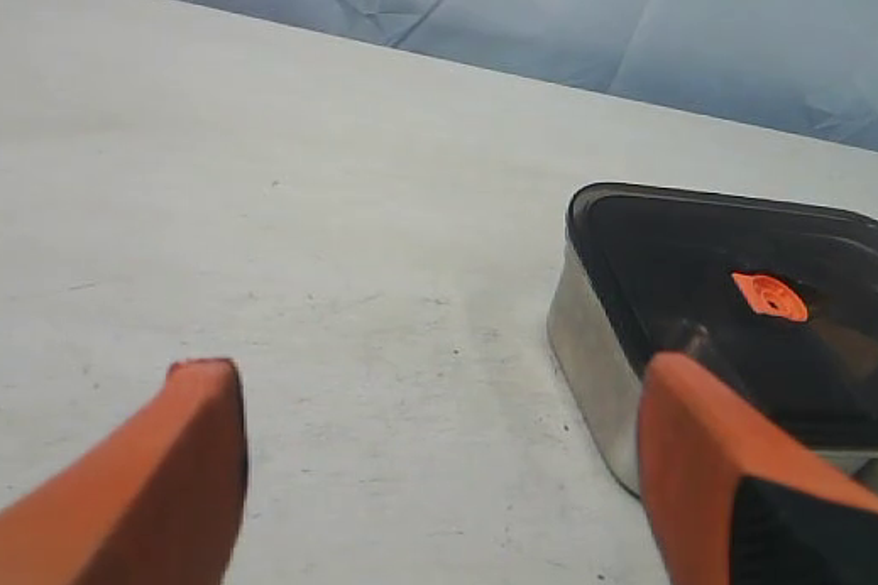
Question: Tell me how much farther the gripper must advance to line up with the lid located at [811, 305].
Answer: 11 in ahead.

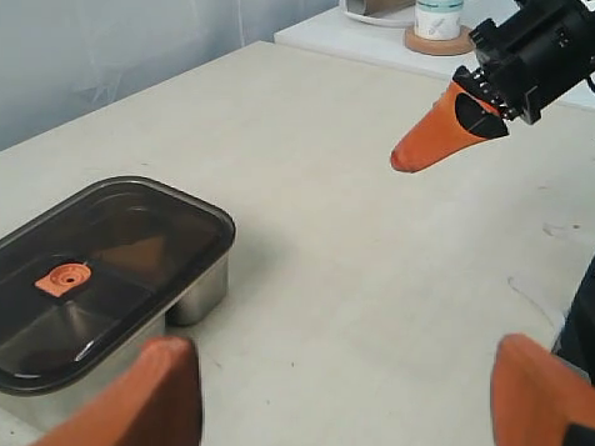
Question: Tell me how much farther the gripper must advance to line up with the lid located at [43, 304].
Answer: 12 in ahead.

